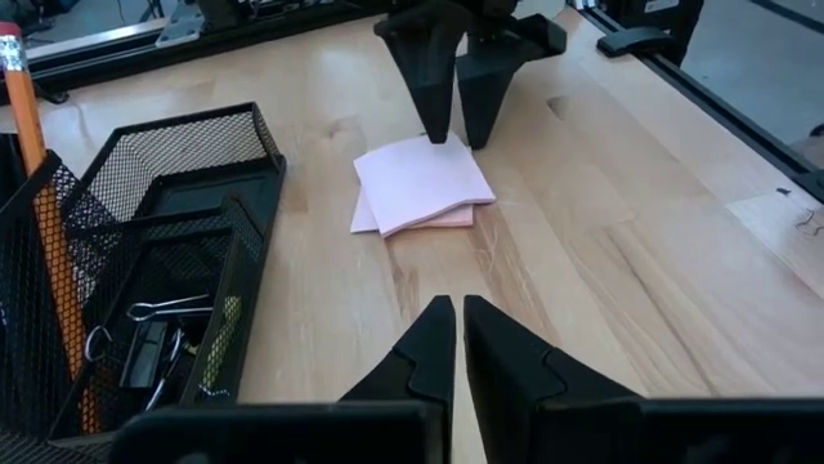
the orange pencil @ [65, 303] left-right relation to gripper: left
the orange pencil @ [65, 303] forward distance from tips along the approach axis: 6.6 centimetres
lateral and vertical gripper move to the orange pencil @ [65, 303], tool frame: left by 16.7 centimetres, then down by 3.5 centimetres
